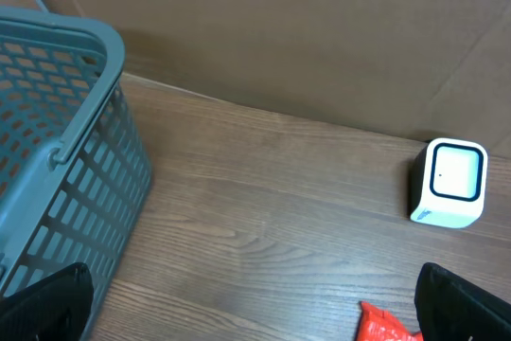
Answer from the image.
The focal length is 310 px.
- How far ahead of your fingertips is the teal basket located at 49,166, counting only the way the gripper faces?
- I'd say 183 mm.
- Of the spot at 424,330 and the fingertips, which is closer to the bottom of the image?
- The spot at 424,330 is closer to the bottom edge than the fingertips.
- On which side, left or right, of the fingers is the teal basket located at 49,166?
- Hmm, left.
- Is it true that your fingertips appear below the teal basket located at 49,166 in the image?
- Yes.
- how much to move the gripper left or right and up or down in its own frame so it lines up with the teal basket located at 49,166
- Shift 184 mm left and 47 mm down.
